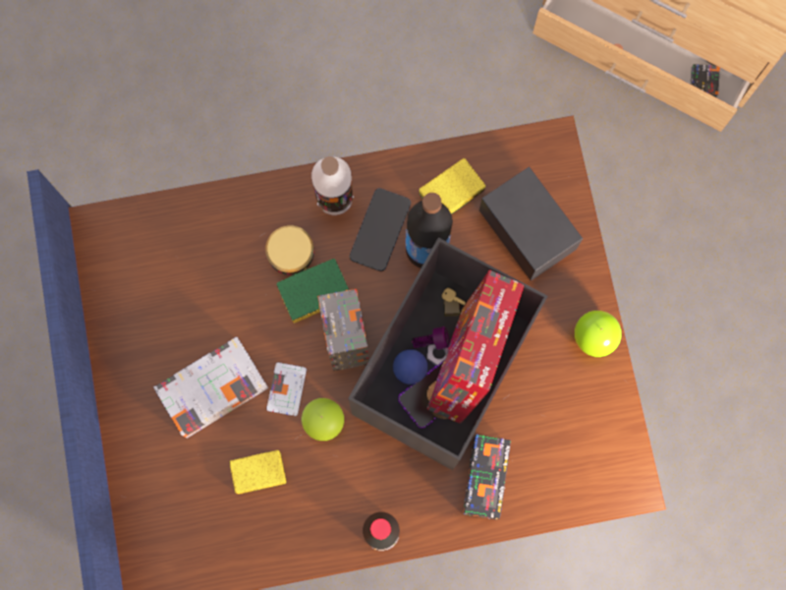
sensor-to-box @ (530,223) distance (feet) ... 7.1
the bolt @ (433,339) z distance from camera (feet) ... 7.0
the bottle @ (381,530) observed depth (feet) ... 6.2
the can @ (290,250) camera distance (feet) ... 7.2
viewer distance to point (429,280) (feet) ... 7.3
point (615,141) depth estimate (feet) ... 10.6
